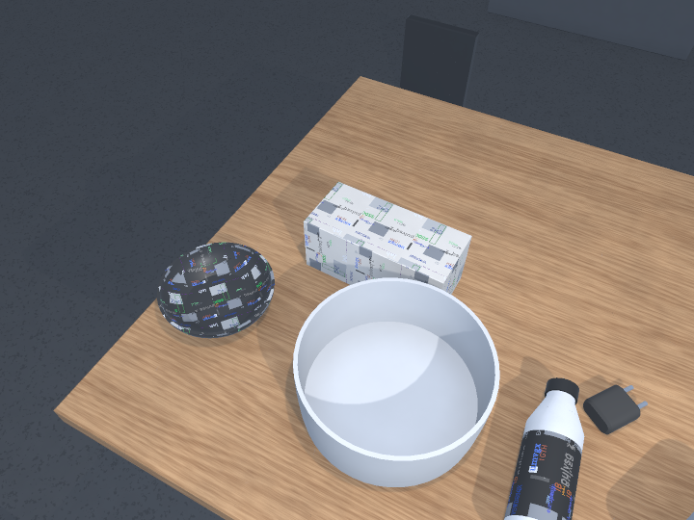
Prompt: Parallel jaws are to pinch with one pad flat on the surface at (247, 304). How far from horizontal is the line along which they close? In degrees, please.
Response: 89°

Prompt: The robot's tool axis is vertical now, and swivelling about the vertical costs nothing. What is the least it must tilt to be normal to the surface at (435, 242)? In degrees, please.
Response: 0°

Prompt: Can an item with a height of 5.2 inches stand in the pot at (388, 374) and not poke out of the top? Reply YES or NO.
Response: NO

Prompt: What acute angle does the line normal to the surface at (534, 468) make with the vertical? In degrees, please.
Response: 34°

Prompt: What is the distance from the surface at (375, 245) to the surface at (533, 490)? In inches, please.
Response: 10.8 inches

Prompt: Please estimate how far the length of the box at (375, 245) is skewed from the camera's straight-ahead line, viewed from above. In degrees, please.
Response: 60°

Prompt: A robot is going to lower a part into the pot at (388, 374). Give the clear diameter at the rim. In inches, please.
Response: 7.0 inches

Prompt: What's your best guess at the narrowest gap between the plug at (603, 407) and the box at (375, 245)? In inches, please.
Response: 6.6 inches

